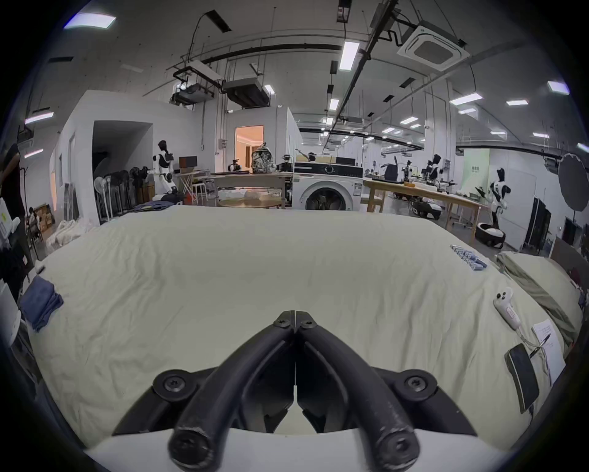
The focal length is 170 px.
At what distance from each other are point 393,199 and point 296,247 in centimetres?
652.0

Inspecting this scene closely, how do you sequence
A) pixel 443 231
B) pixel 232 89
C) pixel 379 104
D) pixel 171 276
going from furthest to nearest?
pixel 379 104
pixel 232 89
pixel 443 231
pixel 171 276

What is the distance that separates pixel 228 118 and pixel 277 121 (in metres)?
1.966

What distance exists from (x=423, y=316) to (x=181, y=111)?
22.698 feet

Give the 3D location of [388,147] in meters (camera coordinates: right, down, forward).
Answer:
(4.501, -4.215, 6.843)

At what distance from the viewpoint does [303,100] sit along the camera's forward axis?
7105 millimetres

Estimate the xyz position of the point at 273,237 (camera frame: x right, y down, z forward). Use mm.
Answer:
(-73, 7, 597)

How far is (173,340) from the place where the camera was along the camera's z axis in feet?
0.678

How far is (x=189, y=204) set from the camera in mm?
3803

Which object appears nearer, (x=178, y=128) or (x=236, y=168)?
(x=236, y=168)

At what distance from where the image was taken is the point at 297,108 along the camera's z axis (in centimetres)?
735.6

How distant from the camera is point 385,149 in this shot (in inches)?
273.12

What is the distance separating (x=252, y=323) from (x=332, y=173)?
1327mm

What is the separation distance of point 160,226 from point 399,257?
96.9cm

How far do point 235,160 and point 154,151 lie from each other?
8.884 ft

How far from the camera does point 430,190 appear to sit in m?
1.503

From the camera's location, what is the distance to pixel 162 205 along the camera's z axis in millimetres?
913

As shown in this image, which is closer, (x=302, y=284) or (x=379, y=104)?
(x=302, y=284)

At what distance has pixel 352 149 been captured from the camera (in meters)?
7.305

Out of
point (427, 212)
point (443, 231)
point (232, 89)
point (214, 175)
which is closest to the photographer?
point (443, 231)

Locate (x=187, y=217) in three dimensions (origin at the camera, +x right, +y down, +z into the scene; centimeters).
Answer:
(-55.7, -9.8, 79.5)

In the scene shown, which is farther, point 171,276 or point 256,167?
point 256,167

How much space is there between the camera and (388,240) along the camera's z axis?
601mm
